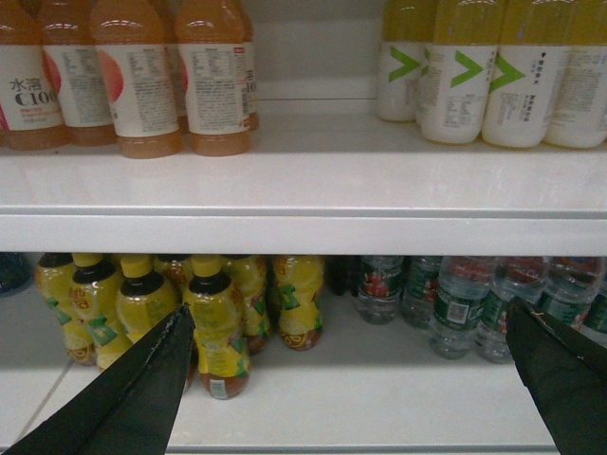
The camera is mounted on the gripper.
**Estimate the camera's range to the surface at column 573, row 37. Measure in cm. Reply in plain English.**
The range from the camera to the surface at column 573, row 37 is 36.4 cm.

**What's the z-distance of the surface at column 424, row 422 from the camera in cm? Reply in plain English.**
In this image, the depth of the surface at column 424, row 422 is roughly 46.3 cm.

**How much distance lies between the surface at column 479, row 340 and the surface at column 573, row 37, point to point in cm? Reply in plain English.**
A straight line from the surface at column 479, row 340 to the surface at column 573, row 37 would be 38.1 cm long.

